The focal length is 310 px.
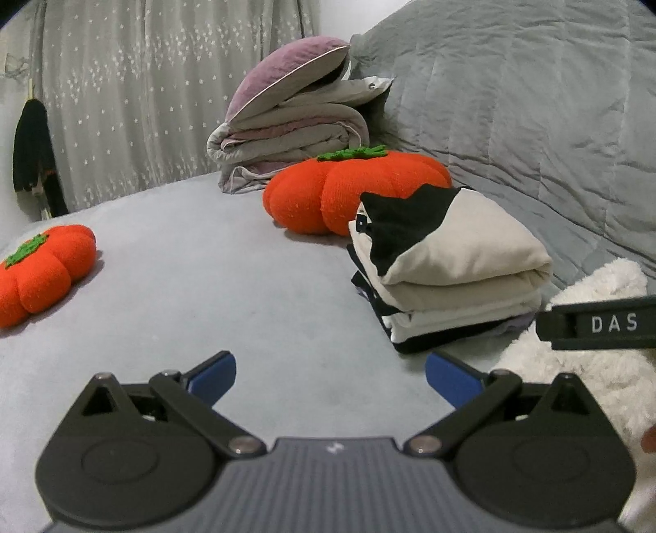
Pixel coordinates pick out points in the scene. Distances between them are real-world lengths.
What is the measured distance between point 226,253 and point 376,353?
35.7 cm

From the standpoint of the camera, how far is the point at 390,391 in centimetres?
26.7

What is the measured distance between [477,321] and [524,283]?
0.207ft

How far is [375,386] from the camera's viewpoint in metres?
0.27

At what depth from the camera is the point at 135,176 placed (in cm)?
195.2

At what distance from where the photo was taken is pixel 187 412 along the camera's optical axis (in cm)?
6.9

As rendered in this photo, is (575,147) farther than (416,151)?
No

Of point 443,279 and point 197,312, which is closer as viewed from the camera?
point 443,279

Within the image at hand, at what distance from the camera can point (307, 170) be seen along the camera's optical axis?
20.86 inches

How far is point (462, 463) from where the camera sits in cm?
5.0

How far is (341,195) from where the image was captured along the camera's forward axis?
0.47m

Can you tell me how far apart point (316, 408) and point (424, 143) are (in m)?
0.72

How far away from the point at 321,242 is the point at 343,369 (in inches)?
11.42

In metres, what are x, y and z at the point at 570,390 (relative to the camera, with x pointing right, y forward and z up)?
(0.074, 0.070, -0.034)

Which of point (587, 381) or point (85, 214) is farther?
point (85, 214)

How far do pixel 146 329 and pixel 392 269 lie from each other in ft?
1.12

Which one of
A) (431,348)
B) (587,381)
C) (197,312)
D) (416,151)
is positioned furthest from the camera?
(416,151)

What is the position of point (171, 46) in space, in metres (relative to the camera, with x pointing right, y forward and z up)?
(-1.246, 1.544, 1.799)

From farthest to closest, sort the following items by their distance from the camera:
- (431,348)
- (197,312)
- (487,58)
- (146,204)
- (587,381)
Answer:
(146,204) > (487,58) > (197,312) > (431,348) > (587,381)

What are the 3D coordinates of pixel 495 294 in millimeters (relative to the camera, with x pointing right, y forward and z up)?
(154, 265, -11)

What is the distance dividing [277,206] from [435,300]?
1.164 ft

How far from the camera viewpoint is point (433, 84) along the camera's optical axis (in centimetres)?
65.9

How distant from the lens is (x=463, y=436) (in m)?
0.06
